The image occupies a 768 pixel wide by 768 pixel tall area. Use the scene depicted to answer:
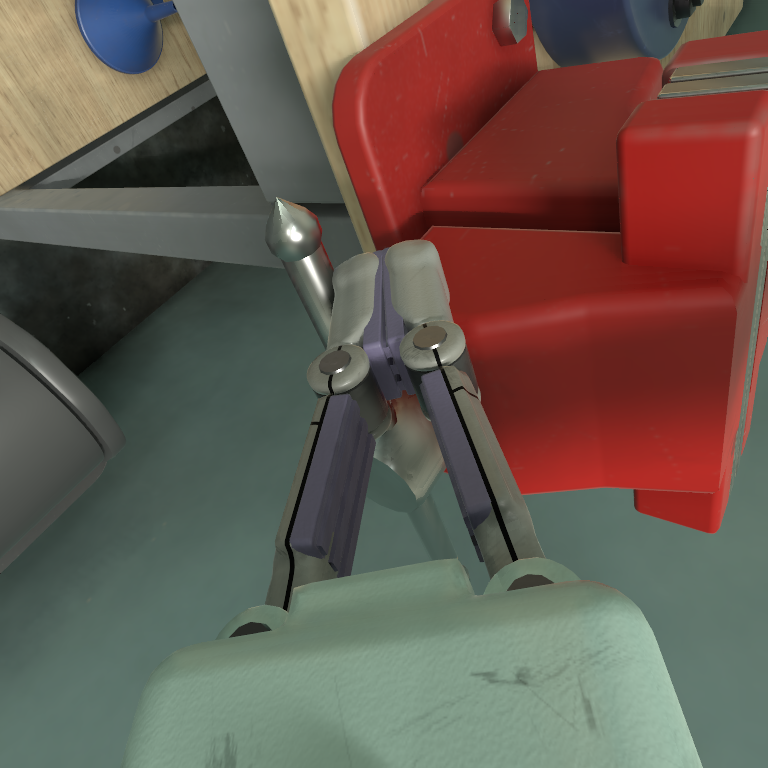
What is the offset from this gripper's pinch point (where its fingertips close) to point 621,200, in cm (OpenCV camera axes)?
(5.3, -2.7, 0.6)

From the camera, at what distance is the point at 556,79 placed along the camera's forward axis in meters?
0.246

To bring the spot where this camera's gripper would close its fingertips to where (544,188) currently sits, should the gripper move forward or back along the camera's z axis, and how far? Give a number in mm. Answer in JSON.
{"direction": "forward", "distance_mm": 57}

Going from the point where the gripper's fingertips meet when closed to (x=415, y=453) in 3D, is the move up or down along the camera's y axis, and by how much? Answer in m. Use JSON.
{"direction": "down", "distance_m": 0.035}

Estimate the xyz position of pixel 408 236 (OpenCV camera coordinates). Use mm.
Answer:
(9, -54, 214)

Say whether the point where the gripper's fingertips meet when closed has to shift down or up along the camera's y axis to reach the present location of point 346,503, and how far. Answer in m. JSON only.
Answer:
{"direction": "down", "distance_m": 0.034}

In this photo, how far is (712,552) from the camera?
48.3 cm

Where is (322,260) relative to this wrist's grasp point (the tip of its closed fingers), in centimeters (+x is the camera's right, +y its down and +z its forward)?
(-1.6, -1.2, 0.1)

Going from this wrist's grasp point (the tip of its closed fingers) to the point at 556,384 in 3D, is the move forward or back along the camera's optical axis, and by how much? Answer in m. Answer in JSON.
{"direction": "forward", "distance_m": 0.028}

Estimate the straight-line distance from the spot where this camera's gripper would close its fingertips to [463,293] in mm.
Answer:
36

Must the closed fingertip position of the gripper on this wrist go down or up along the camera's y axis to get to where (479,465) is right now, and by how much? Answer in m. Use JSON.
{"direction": "down", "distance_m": 0.027}

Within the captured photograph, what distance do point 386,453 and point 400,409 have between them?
1.5 centimetres

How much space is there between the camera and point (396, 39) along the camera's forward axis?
0.627 ft

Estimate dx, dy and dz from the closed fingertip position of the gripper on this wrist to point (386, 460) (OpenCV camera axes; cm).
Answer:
(-0.1, 3.6, 2.9)

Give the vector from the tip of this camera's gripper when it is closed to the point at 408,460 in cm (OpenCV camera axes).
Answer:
(0.5, 3.6, 3.1)

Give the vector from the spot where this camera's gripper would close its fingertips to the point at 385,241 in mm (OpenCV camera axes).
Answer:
(-1, -37, 85)

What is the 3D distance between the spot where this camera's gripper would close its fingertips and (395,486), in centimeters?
5.5

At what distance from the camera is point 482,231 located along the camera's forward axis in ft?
0.584

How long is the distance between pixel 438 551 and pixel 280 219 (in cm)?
12.8
